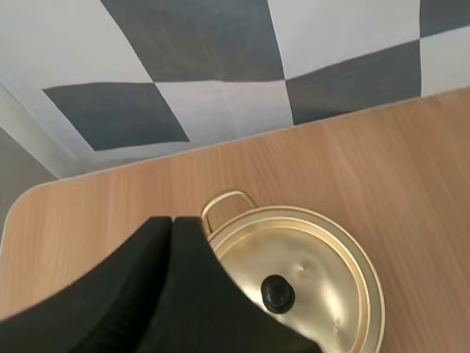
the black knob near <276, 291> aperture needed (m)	0.026
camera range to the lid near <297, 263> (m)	0.390
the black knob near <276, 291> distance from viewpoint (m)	0.348
